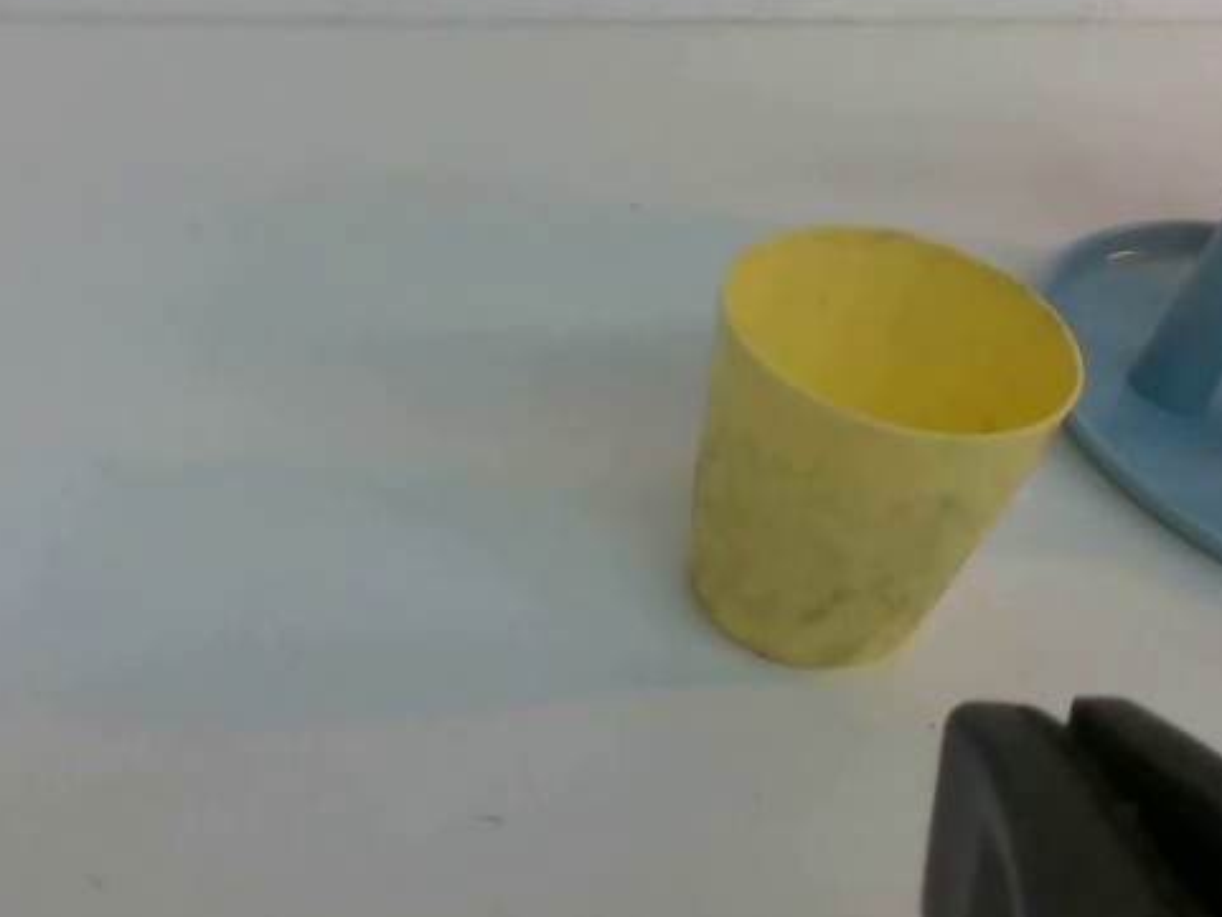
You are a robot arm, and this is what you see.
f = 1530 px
The real-world width of the yellow cup is close to 7.3 cm.
Relative to the camera, the yellow cup sits at a depth of 31.5 cm.
Taking its longest dimension, the yellow cup measures about 10.6 cm.
